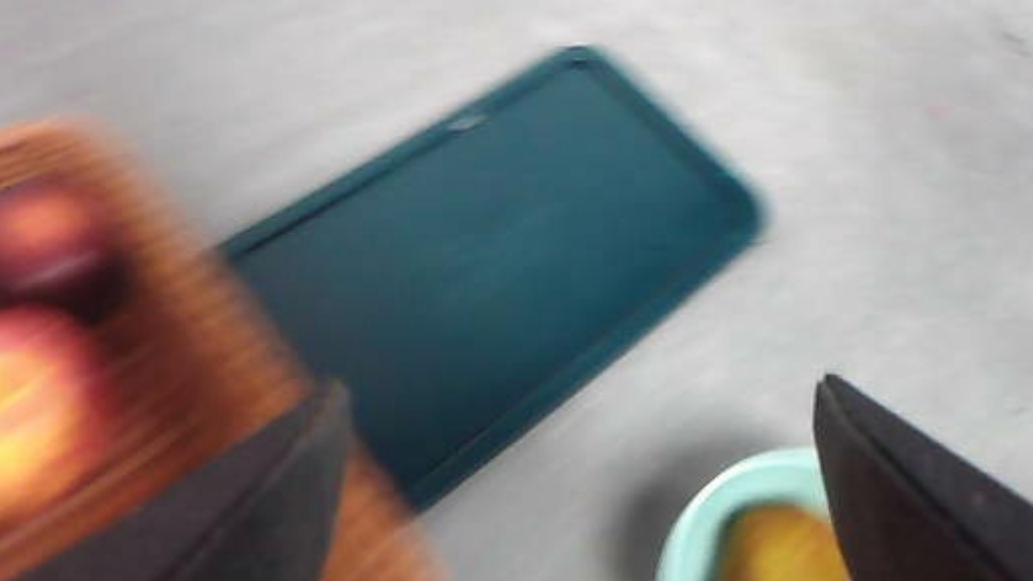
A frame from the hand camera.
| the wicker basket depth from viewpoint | 39 cm. |
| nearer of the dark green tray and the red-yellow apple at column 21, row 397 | The red-yellow apple. |
